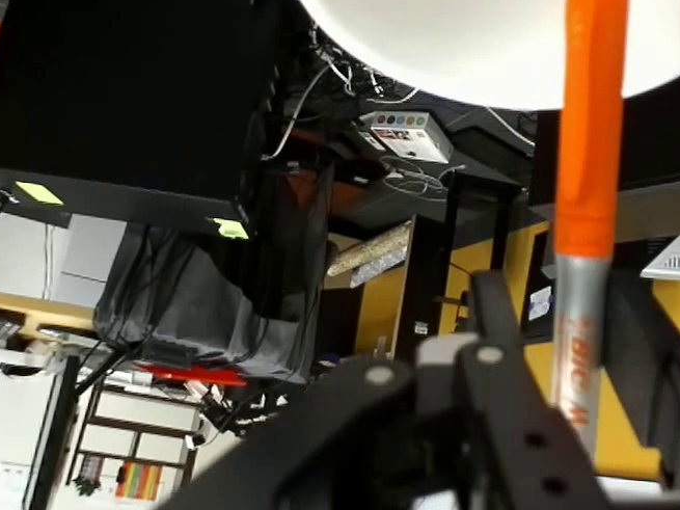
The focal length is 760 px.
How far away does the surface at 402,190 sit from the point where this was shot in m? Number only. 2.62
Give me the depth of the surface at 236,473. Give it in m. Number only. 0.10
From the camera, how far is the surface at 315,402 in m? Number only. 0.12
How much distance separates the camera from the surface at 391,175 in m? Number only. 2.47
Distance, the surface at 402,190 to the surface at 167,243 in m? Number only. 1.13
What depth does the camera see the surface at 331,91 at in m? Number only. 1.93
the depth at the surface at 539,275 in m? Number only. 2.26
